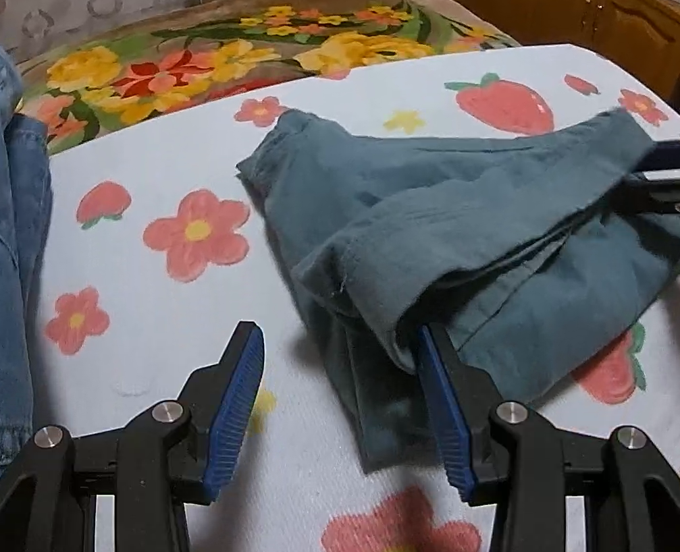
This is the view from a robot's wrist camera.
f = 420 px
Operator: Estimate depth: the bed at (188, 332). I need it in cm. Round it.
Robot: 16 centimeters or so.
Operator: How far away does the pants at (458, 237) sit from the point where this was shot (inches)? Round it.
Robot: Looks like 5 inches.
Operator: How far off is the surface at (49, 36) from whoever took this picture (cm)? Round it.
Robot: Around 127 centimeters.
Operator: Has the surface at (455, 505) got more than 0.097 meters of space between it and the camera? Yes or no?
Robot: yes
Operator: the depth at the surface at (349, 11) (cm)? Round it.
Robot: The camera is 98 centimeters from the surface at (349, 11).
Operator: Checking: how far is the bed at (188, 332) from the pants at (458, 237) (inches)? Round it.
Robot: Estimated: 4 inches.
